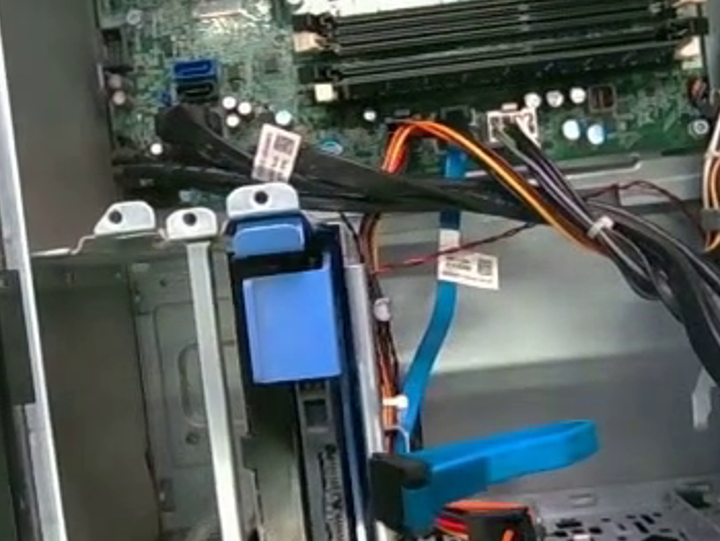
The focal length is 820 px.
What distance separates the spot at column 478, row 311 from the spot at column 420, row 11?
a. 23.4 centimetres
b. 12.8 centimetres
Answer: b
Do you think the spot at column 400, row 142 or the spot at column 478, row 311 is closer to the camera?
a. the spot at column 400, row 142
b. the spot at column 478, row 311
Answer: a
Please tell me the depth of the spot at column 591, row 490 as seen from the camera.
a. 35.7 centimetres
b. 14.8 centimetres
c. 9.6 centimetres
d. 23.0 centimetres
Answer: a
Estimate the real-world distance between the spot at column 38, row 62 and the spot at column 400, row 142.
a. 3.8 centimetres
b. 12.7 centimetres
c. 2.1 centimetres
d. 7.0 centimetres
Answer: b
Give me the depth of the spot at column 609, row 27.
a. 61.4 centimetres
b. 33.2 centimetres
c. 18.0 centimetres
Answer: b
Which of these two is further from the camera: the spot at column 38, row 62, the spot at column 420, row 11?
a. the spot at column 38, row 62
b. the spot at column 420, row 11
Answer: b
